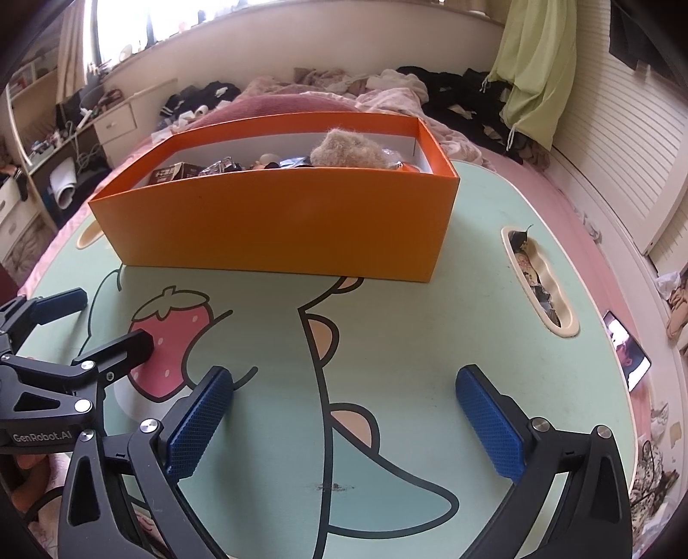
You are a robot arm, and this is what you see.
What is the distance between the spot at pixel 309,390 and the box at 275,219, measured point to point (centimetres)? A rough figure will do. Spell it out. eight centimetres
